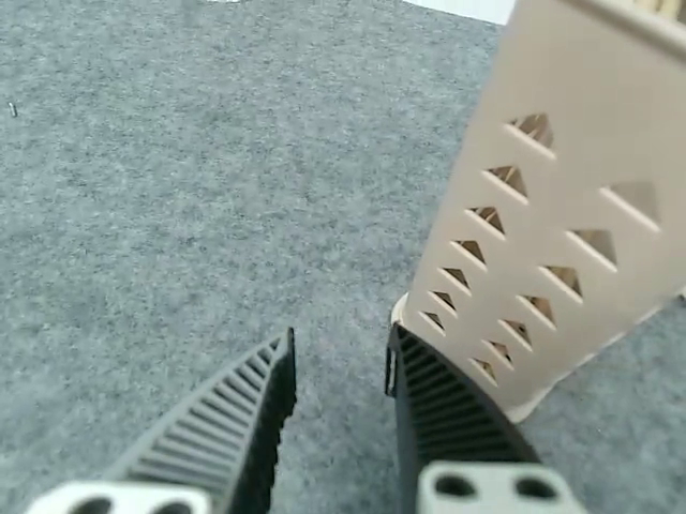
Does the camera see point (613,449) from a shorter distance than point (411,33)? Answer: yep
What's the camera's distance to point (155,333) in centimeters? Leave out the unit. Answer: 18.4
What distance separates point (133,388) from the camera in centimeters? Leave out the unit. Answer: 17.2
